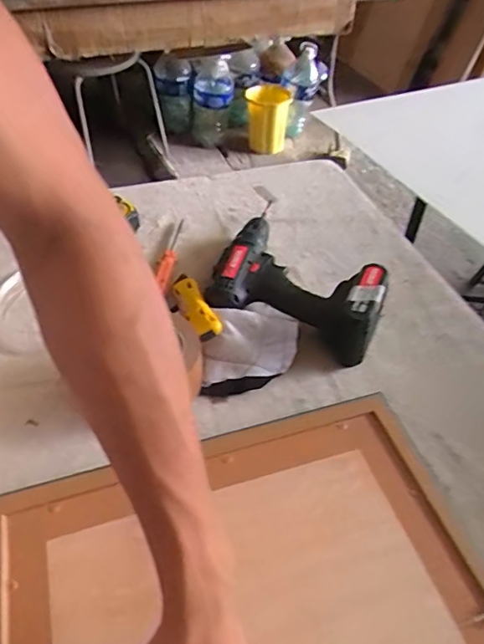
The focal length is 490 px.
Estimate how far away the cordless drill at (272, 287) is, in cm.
61.4
